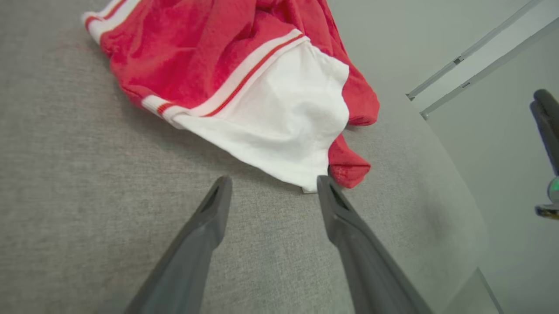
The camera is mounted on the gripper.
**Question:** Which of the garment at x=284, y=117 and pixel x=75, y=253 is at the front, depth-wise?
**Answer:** That's pixel x=75, y=253.

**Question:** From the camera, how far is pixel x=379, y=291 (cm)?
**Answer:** It's about 5.5 cm away.

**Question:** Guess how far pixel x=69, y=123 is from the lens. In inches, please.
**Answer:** Looks like 4.1 in.

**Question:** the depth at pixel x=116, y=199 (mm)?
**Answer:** Its depth is about 103 mm.

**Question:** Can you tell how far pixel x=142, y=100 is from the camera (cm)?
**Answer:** It's roughly 11.1 cm from the lens.

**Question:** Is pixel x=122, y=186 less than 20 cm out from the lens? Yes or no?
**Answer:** Yes.

